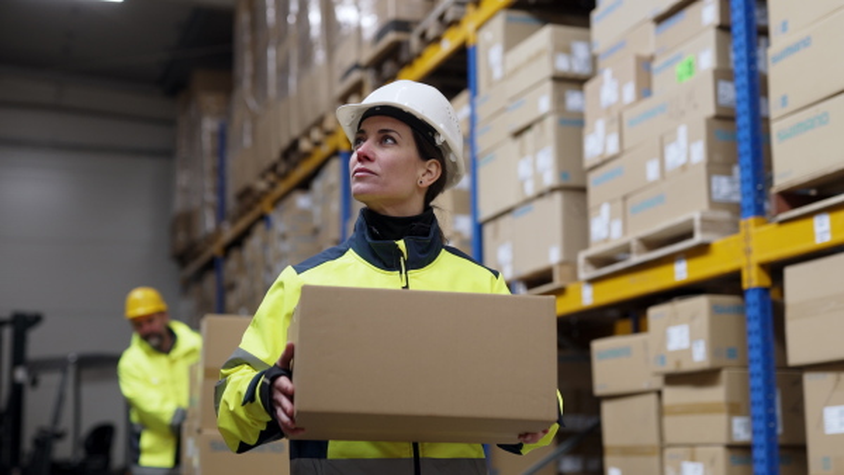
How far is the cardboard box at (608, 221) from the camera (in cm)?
521.5
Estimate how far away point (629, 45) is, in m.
5.254
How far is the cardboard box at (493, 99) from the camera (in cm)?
626.2
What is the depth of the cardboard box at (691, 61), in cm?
477.0
